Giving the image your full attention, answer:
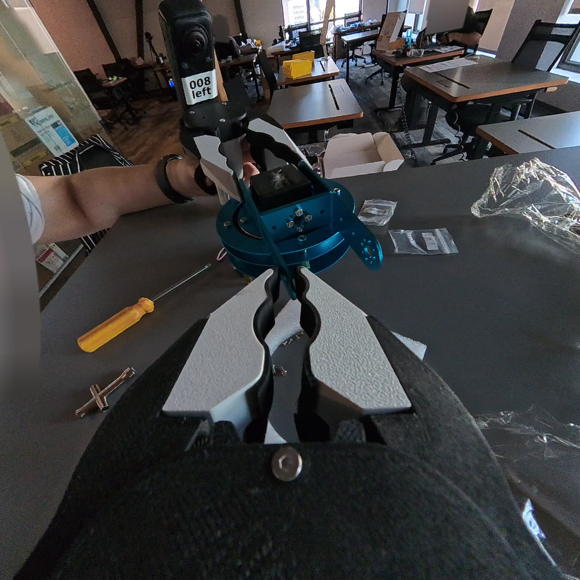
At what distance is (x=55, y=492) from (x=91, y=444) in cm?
18.4

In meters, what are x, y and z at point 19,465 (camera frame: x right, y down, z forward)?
(-0.195, 0.127, 0.181)

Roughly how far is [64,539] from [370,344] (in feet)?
0.267

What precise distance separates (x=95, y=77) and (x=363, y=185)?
22.425 feet

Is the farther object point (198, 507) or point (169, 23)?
point (169, 23)

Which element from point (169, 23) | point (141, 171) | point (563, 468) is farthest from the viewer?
point (141, 171)

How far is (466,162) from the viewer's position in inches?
14.56

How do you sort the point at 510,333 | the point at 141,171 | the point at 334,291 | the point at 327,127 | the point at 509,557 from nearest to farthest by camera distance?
the point at 509,557
the point at 334,291
the point at 510,333
the point at 141,171
the point at 327,127

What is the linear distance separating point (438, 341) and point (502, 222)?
0.597 ft

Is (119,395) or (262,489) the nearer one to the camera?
(262,489)

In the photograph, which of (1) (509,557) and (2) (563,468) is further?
(2) (563,468)

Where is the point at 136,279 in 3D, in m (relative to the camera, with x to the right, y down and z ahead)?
(-0.185, -0.014, 0.302)

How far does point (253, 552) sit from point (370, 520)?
0.020 metres

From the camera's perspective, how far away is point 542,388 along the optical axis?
165mm

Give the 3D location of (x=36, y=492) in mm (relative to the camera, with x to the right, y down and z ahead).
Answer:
(-170, 136, 168)

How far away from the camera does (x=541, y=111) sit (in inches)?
119.96

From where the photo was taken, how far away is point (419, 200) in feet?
1.062

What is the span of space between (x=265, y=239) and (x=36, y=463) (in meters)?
0.230

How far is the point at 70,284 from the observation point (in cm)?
31.4

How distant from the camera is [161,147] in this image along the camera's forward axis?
3.973 meters

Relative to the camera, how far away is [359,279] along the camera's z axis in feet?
0.825

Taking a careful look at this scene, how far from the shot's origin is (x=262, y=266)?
0.191m

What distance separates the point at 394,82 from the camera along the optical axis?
3.596m
